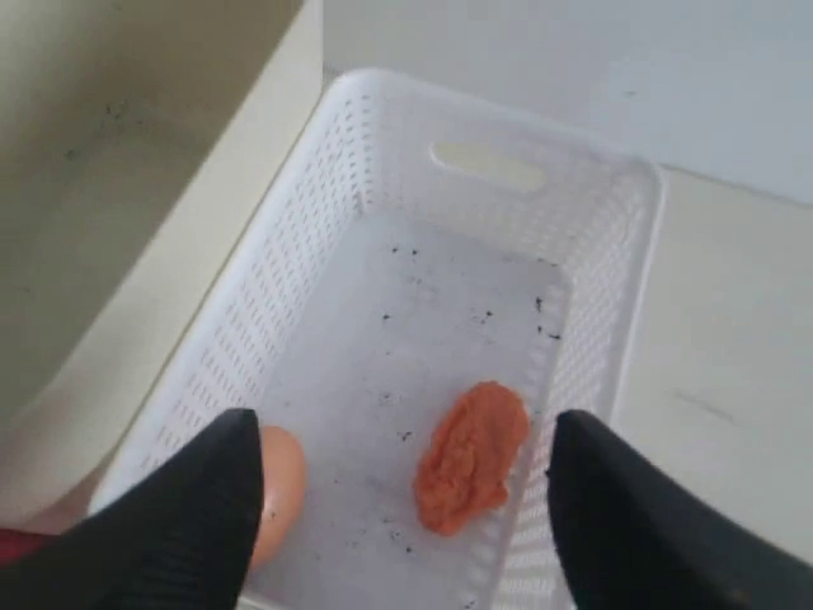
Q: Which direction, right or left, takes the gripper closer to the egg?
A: Left.
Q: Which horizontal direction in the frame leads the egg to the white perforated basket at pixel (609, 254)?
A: Right.
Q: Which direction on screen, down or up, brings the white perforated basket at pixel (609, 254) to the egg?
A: Down.
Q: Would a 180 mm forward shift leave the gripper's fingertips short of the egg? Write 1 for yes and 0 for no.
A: 0
